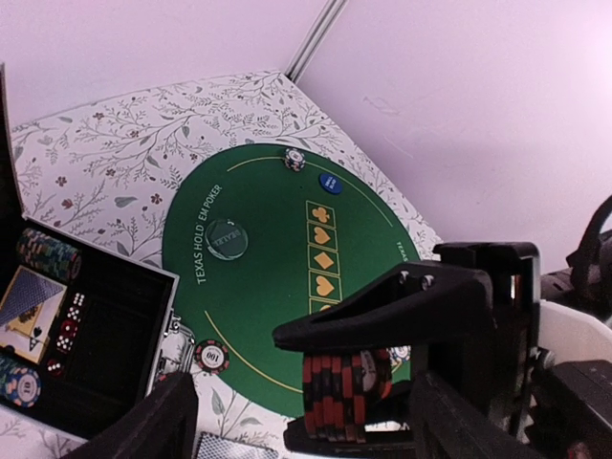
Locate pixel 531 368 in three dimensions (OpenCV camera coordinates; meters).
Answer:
(0.091, 0.057, 0.099)

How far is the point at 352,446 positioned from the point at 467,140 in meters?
0.695

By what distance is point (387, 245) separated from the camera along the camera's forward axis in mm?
604

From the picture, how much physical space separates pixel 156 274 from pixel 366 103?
0.635m

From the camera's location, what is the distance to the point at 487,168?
2.092ft

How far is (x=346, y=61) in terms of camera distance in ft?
2.416

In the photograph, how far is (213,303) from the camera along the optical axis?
1.254 feet

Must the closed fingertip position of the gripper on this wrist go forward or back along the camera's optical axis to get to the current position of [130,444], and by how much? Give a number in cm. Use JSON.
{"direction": "back", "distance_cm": 4.0}

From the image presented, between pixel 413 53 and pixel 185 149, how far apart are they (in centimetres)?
52.5

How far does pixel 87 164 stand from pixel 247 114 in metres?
0.331

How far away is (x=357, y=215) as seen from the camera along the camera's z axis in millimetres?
607

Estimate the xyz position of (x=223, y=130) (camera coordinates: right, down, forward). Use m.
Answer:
(-0.144, -0.171, 0.559)

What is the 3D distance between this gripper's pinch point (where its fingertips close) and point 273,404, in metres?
0.301

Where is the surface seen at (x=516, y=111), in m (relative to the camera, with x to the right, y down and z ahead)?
(0.441, -0.235, 0.546)

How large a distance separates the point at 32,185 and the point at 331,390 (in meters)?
0.450

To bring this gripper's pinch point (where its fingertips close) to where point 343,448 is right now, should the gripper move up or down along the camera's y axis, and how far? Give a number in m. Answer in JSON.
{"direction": "down", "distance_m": 0.032}

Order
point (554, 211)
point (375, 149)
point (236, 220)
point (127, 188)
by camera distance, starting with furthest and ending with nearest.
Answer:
point (375, 149), point (554, 211), point (236, 220), point (127, 188)

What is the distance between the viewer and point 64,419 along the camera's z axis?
0.215 m

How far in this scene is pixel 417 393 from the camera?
9.0cm

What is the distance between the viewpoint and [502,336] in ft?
0.316

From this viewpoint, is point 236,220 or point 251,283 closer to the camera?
point 251,283

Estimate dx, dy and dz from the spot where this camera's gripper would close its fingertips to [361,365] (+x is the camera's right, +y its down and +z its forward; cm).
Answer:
(1.9, -0.5, 0.7)

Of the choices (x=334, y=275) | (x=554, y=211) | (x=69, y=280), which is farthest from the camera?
(x=554, y=211)

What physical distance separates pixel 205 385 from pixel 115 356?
0.343 ft

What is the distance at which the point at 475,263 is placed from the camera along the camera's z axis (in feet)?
0.397

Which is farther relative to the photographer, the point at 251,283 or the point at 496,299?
the point at 251,283

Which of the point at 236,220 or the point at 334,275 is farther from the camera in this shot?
the point at 334,275
